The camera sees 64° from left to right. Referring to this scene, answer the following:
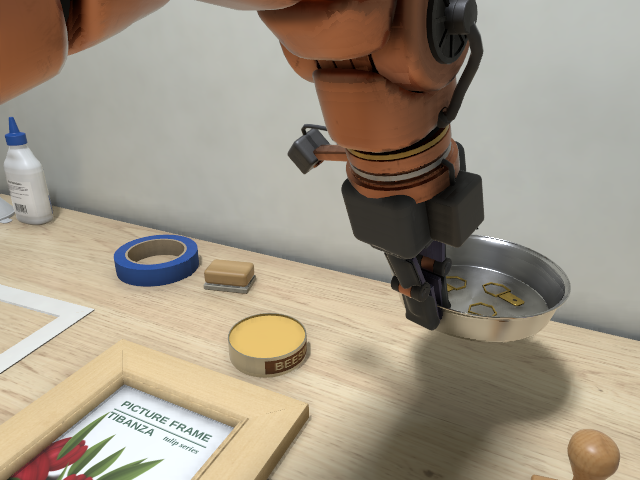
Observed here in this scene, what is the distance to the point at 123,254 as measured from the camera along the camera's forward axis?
0.702 metres

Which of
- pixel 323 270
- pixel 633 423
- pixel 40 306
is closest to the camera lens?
pixel 633 423

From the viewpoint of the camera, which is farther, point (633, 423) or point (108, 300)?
point (108, 300)

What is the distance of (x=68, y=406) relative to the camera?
448 millimetres

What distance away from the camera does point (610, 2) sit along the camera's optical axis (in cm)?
47.7

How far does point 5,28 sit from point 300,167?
286 millimetres

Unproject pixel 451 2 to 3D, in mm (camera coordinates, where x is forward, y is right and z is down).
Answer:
(233, 60, -108)

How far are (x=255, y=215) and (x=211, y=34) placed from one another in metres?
0.252

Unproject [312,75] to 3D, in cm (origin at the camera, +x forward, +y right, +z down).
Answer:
(27.1, -0.4, -8.7)

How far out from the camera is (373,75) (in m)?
0.245

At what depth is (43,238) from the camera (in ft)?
2.648

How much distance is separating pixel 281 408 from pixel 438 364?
0.587 ft

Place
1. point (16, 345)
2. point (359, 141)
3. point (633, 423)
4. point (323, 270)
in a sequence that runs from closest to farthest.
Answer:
1. point (359, 141)
2. point (633, 423)
3. point (16, 345)
4. point (323, 270)

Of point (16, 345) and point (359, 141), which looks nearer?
point (359, 141)

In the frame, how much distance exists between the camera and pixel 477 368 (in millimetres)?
526

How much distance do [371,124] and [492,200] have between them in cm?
37.5

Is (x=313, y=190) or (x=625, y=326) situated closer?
(x=625, y=326)

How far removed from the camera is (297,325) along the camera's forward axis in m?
0.557

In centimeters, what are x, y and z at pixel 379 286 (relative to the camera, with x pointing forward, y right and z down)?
(67.8, 7.9, 6.2)

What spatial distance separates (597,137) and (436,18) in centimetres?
37.5

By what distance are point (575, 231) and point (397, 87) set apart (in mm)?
407

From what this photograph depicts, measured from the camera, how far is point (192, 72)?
0.707 meters

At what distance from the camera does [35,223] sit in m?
0.848
